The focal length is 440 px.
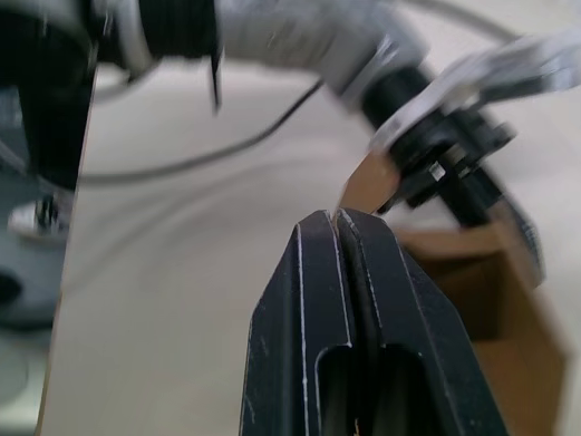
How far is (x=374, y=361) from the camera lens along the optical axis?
0.198ft

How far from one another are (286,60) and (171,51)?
0.063 meters

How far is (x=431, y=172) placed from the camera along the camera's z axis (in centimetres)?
22.7

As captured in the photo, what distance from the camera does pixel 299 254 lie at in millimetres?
73

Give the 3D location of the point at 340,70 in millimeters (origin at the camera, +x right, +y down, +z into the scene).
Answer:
(28, -83, 245)

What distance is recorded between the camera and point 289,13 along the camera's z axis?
22.4cm

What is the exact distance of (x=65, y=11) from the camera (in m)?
0.203

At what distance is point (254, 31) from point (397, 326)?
207 mm

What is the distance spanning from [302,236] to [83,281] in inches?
8.98

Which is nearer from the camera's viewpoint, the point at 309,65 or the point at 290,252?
the point at 290,252

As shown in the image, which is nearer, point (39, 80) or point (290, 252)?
point (290, 252)

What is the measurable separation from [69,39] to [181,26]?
0.178ft

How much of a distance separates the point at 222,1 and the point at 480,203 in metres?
0.169

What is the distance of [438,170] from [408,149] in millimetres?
19

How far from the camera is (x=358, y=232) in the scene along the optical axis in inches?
3.07

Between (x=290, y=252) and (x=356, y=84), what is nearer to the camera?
(x=290, y=252)

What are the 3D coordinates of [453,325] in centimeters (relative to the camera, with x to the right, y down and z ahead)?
(2.4, 1.6, 6.3)

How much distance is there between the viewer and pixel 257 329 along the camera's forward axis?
0.065m

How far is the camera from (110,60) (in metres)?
0.239

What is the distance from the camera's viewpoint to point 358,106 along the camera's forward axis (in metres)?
0.255

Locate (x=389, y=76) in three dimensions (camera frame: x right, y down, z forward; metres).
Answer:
(0.055, -0.078, 0.237)
